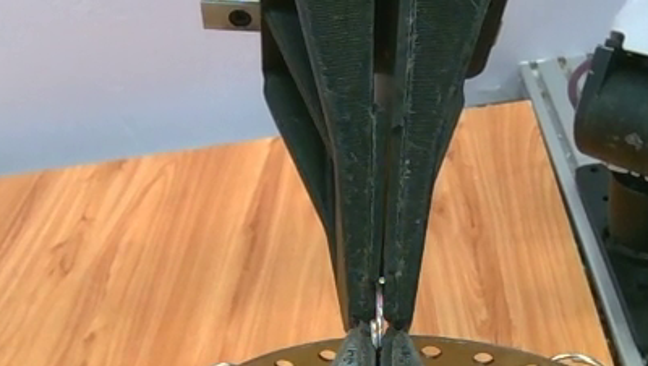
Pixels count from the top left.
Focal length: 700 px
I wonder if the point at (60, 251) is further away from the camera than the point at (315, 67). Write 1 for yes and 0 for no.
1

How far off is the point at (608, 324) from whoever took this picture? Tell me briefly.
The point at (608, 324) is at a depth of 44.2 centimetres.

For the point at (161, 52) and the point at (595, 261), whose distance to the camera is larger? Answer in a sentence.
As for the point at (161, 52) and the point at (595, 261), the farther away is the point at (161, 52).

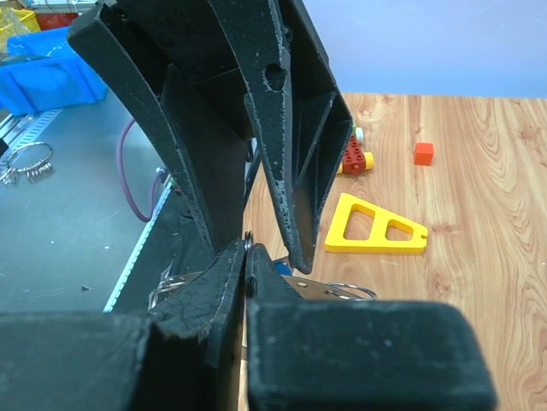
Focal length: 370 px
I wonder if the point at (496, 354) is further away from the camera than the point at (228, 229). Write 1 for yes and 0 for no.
1

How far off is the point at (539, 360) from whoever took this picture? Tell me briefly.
The point at (539, 360) is at a depth of 39.2 centimetres.

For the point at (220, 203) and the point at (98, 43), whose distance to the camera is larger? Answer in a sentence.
As for the point at (220, 203) and the point at (98, 43), the farther away is the point at (220, 203).

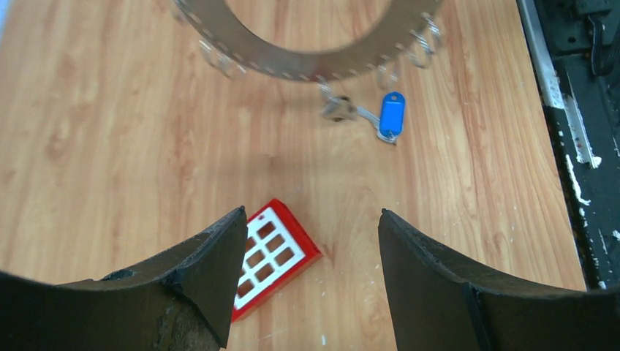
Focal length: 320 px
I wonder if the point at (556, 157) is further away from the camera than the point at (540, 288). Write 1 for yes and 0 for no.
1

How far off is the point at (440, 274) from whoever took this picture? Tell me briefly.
The point at (440, 274) is at a depth of 8.0 centimetres.

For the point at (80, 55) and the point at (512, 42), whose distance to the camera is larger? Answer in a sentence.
As for the point at (80, 55) and the point at (512, 42), the farther away is the point at (80, 55).

